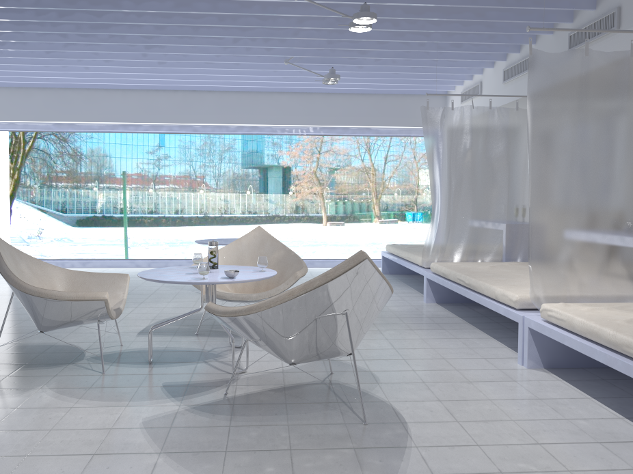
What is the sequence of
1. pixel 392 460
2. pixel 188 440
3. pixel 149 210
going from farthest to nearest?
pixel 149 210 → pixel 188 440 → pixel 392 460

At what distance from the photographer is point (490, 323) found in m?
4.85

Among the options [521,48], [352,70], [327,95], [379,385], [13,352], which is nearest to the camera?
[379,385]

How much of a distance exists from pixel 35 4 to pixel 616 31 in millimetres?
4138

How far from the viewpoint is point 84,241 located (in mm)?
9976

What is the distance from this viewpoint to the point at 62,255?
9.96 metres

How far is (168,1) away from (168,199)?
18.4 ft

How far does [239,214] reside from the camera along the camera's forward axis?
1016cm

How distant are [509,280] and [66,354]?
3037mm

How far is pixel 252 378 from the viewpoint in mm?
3322

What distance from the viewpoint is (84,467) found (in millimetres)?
2206

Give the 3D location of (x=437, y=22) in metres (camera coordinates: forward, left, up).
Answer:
(5.27, -1.05, 1.87)

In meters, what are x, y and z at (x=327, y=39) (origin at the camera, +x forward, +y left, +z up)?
(5.57, -0.10, 1.83)

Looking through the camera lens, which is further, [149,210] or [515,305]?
[149,210]

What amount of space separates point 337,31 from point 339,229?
5.09 metres

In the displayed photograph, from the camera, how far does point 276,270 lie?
186 inches

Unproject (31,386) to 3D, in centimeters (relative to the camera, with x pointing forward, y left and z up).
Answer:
(313, 148, -78)

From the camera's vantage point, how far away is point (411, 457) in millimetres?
2325

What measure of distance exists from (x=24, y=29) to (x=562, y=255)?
15.8 feet

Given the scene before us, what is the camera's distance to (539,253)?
11.8 ft

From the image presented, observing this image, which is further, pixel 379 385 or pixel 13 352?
pixel 13 352

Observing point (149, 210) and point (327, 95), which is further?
point (149, 210)

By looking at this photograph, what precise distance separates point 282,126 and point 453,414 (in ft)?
20.6
